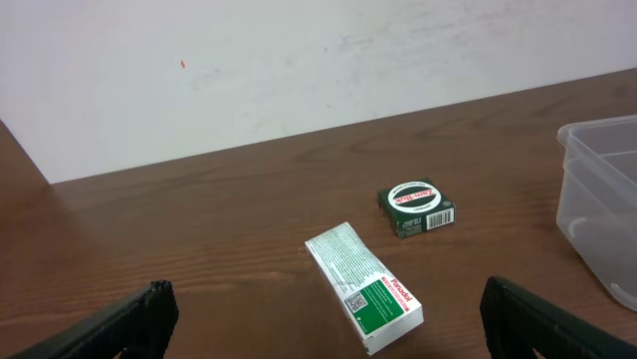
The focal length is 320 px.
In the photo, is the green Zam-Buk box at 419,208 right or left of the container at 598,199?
left
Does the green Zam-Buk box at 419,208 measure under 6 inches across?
Yes.
